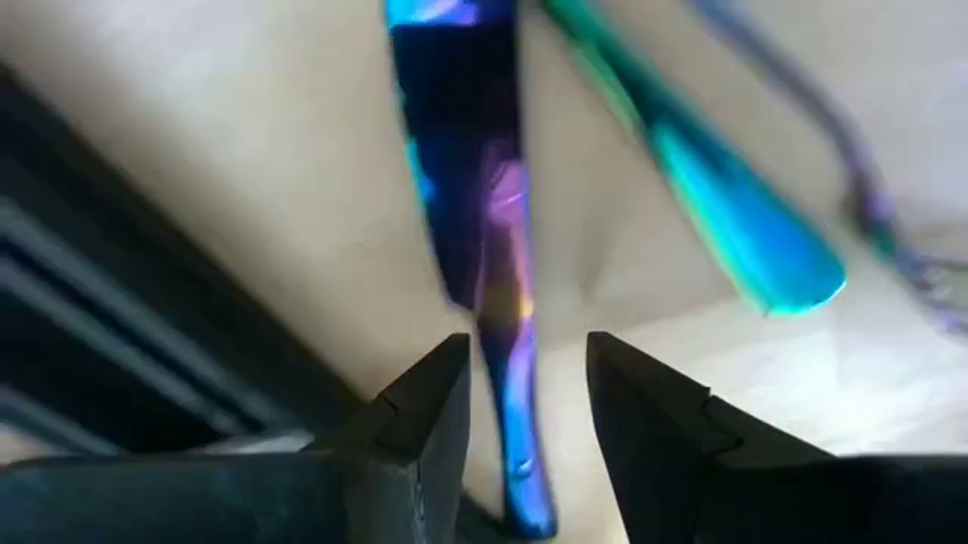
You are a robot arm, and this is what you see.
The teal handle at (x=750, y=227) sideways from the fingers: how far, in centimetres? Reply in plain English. The lateral shift required before the jaws line up with the teal handle at (x=750, y=227) is 4.2 centimetres right.
